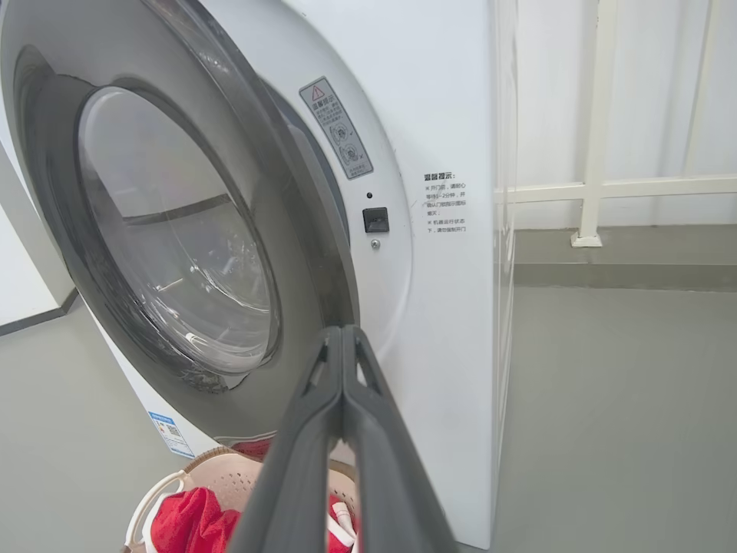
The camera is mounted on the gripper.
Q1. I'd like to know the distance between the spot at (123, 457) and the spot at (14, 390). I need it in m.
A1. 0.551 meters.

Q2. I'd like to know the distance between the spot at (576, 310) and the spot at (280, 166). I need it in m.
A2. 0.846 meters.

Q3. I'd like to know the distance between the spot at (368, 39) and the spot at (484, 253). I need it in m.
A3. 0.166 meters.

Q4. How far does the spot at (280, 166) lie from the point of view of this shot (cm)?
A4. 18.9 centimeters.

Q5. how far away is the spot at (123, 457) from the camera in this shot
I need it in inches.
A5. 26.6 inches.

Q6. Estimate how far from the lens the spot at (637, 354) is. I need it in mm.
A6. 730 millimeters.

